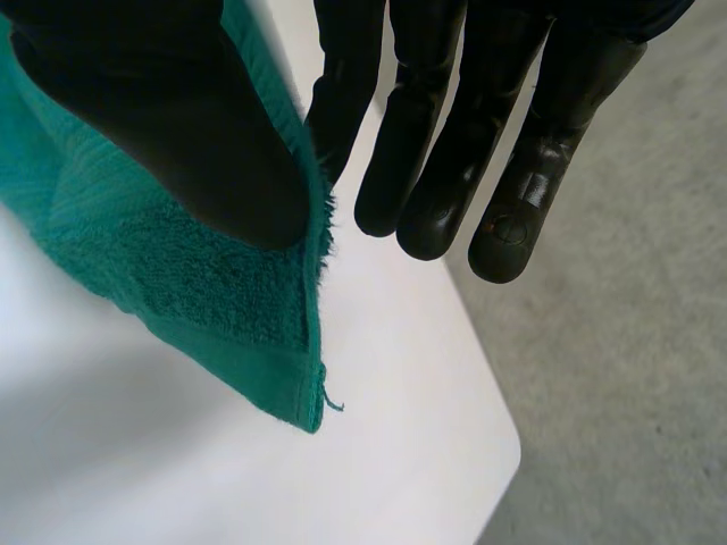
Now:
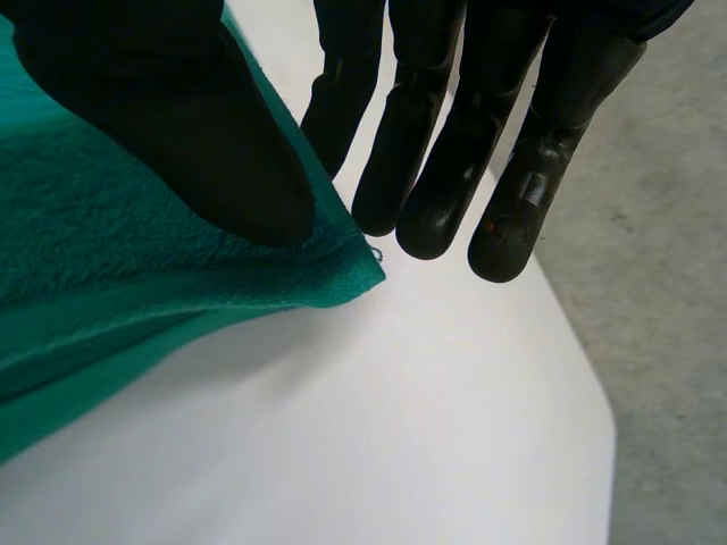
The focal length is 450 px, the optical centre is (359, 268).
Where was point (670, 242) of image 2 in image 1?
[561, 327]
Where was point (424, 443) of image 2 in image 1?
[341, 442]
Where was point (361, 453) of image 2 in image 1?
[301, 441]
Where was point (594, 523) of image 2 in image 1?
[472, 517]
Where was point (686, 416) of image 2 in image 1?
[572, 455]
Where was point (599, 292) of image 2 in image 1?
[515, 357]
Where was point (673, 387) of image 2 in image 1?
[563, 433]
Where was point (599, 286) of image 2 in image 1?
[515, 353]
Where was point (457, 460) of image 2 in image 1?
[362, 455]
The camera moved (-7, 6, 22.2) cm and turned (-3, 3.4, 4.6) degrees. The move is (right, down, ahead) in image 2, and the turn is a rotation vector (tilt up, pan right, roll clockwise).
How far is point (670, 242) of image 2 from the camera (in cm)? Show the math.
Match in image 1: (561, 327)
Lens distortion: small
Corrected for the turn = (561, 327) rotated by (3, -3.4, -4.6) degrees = (532, 287)
Shift in x = 532 − 670 = -138 px
Pixels from centre = 532 − 359 = 173 px
Depth = (focal length × move right − pixels from centre × move ahead) / shift = (450 × (-7) − 173 × 22.2) / (-138) = (-3150 − 3840.6) / (-138) = -6990.6 / (-138) = 50.7 cm
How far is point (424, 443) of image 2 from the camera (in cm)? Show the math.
Match in image 1: (341, 442)
Lens distortion: small
Corrected for the turn = (341, 442) rotated by (3, -3.4, -4.6) degrees = (328, 418)
Shift in x = 328 − 424 = -96 px
Pixels from centre = 328 − 359 = -31 px
Depth = (focal length × move right − pixels from centre × move ahead) / shift = (450 × (-7) − (-31) × 22.2) / (-96) = (-3150 − (-688.2)) / (-96) = -2461.8 / (-96) = 25.6 cm
